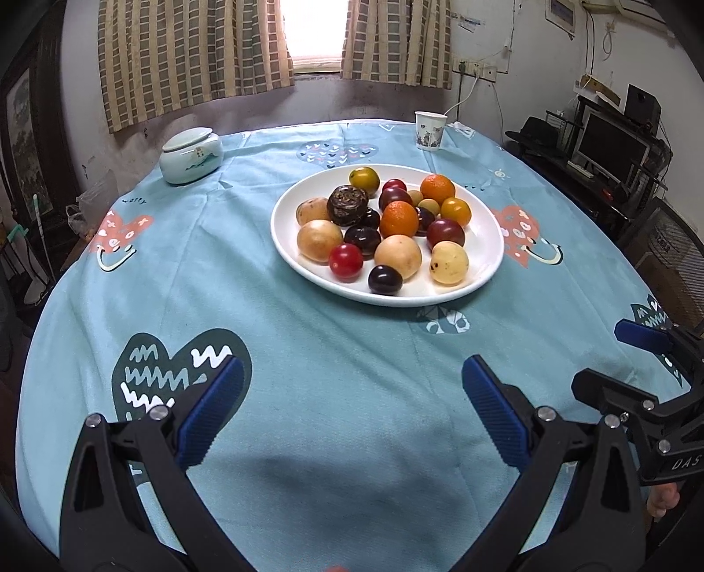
Could the gripper sweep through the whole left half of the photo and hit the part of the white plate near (482, 245)? Format: JSON
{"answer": "no"}
If arms enter from the left and right edges of the photo and the nearer arm always does the grasp, should the right arm take the white plate near (482, 245)? Format: JSON
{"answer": "yes"}
